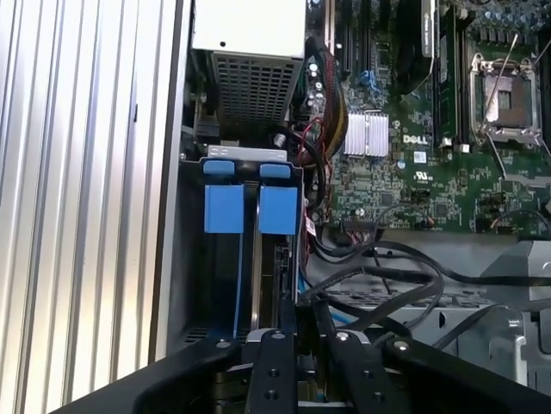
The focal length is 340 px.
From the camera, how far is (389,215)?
339 millimetres

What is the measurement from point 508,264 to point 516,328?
10.3 centimetres

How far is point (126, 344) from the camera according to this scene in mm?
317

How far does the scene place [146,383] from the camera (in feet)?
0.279

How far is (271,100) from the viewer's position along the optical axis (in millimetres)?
245

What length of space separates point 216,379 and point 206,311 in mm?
210

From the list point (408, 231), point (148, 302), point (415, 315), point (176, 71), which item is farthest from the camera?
point (408, 231)

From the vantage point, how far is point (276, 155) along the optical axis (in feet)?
0.630

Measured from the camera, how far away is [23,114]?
328mm

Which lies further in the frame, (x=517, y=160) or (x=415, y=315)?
(x=517, y=160)

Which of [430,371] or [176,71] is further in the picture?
[176,71]

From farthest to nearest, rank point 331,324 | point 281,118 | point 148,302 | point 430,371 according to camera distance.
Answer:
point 148,302 → point 281,118 → point 331,324 → point 430,371

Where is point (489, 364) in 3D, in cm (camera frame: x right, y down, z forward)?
(13.9, 9.9, 21.9)

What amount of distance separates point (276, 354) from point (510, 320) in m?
0.171

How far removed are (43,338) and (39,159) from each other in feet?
0.548

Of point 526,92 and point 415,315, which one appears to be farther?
point 526,92

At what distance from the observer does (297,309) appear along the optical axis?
0.463 ft

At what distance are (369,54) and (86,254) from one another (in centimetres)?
34.5

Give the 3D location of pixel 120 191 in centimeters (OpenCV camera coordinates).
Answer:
(-15.2, -1.9, 33.4)

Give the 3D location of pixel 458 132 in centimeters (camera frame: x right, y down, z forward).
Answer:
(18.0, -7.8, 33.2)

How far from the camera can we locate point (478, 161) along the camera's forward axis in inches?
14.02

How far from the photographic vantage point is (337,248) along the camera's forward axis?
327 mm

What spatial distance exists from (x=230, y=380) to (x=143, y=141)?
296mm
